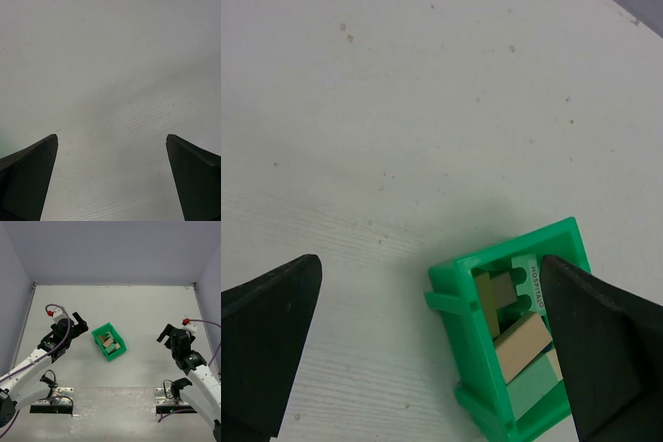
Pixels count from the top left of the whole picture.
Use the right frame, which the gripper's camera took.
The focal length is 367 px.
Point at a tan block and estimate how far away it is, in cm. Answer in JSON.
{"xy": [521, 343], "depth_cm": 28.6}
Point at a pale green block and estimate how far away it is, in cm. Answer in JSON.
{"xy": [535, 386], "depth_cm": 29.1}
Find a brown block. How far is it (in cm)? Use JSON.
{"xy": [496, 296], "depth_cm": 30.6}
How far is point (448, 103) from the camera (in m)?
0.360
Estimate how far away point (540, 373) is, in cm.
29.3
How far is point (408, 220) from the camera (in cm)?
32.7
